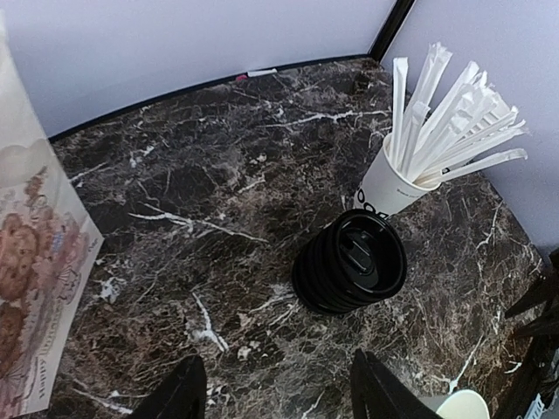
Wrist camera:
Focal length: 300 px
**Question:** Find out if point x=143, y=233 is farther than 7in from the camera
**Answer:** Yes.

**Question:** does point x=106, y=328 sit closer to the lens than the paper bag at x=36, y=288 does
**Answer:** No.

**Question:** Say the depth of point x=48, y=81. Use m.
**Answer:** That's 0.303m.

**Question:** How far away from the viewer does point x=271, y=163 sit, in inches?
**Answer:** It's about 16.4in away.

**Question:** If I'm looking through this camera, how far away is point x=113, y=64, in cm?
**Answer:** 35.7cm from the camera.

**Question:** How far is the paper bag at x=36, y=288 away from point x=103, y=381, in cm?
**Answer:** Straight line: 12.6cm.

